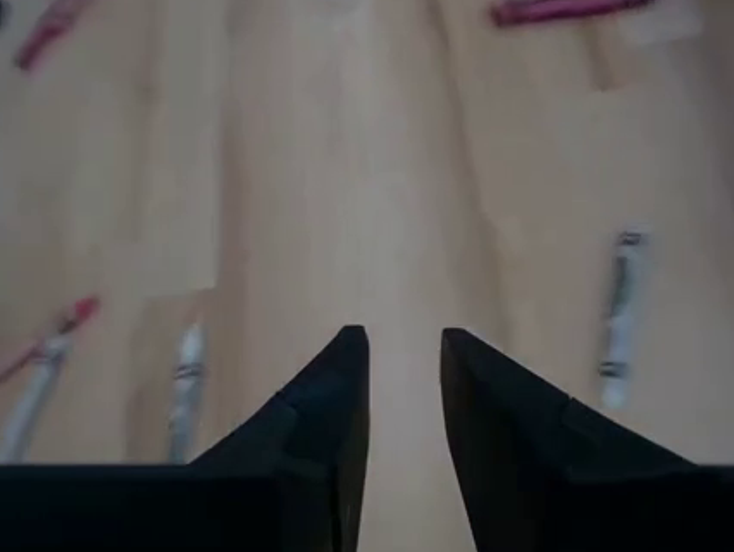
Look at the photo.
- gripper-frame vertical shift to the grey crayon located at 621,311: 5.4 centimetres down.
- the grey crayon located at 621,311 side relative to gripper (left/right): Right.
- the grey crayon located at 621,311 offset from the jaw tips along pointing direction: 12.5 centimetres.
